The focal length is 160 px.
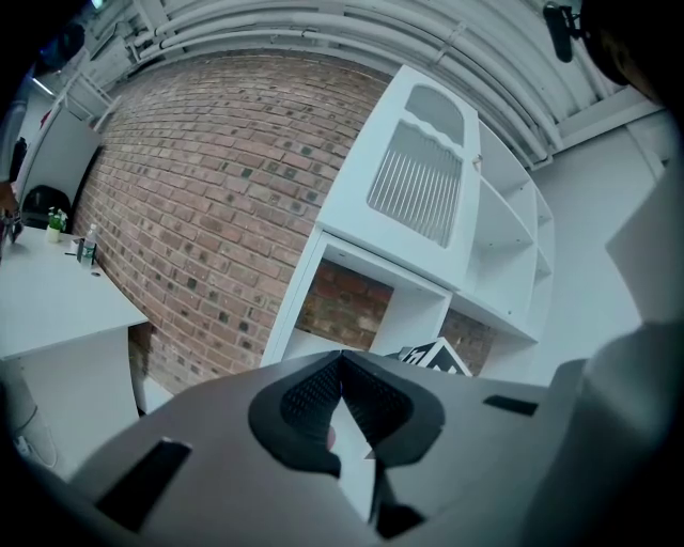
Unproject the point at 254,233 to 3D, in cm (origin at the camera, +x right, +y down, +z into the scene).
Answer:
(-30.1, -13.6, 51.7)

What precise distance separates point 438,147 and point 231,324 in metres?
0.808

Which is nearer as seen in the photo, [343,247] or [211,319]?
[343,247]

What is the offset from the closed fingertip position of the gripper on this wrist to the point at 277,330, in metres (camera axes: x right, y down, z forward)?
(-0.110, 0.040, 0.130)

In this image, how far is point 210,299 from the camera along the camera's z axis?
19.31 inches

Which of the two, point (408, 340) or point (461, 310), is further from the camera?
point (461, 310)

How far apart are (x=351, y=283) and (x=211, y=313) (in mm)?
531

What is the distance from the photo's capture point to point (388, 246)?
0.823 ft

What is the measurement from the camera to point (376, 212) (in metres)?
0.249

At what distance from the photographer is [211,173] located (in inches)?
19.11

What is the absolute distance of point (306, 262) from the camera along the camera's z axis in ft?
0.813

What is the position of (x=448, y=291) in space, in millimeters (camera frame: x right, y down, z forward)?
(214, 38, 288)

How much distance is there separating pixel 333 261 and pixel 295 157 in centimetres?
45.2

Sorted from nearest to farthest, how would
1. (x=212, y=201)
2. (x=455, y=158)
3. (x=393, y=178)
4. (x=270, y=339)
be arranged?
(x=270, y=339) → (x=393, y=178) → (x=455, y=158) → (x=212, y=201)

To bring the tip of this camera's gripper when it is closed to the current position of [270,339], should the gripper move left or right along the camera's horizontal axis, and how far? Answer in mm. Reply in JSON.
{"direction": "left", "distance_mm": 121}

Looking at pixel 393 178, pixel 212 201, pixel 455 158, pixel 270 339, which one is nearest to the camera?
pixel 270 339

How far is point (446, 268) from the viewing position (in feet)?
0.878

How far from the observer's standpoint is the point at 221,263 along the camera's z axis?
49.9 cm

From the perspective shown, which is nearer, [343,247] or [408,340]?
[343,247]

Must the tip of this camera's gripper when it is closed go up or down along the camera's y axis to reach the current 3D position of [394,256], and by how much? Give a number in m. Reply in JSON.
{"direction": "up", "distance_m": 0.079}

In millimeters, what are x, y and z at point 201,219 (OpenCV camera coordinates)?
(-529, -201, 484)

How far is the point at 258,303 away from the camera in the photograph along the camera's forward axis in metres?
0.519

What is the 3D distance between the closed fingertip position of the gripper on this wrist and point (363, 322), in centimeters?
49.3

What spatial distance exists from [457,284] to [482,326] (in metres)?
0.720

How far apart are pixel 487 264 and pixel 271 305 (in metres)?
0.877

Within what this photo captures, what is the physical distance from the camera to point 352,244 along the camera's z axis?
0.850ft

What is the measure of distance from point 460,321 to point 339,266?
2.066 ft
